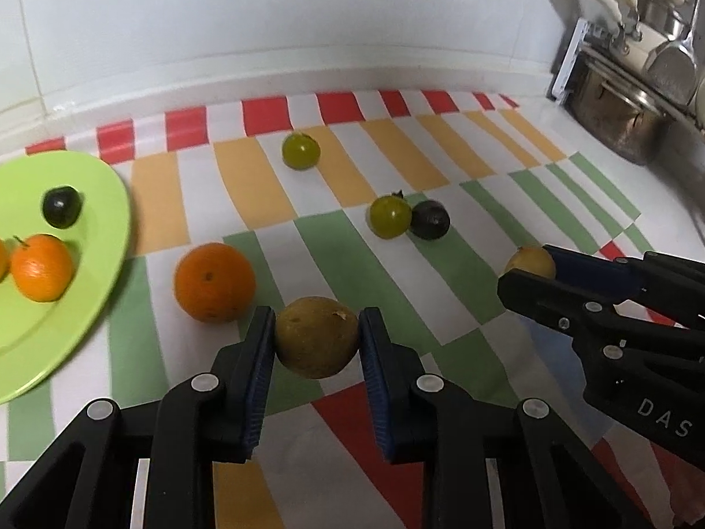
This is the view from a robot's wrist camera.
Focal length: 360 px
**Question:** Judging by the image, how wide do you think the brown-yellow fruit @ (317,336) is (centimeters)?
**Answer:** Approx. 2.6 cm

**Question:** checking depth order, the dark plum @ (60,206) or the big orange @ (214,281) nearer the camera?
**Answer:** The big orange

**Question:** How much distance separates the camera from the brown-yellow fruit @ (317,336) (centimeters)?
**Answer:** Approx. 10.2 cm

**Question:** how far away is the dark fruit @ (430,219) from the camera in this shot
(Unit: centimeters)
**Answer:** Approx. 21.9 cm

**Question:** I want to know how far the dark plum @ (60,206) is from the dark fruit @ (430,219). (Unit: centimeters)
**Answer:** Approx. 24.3 cm

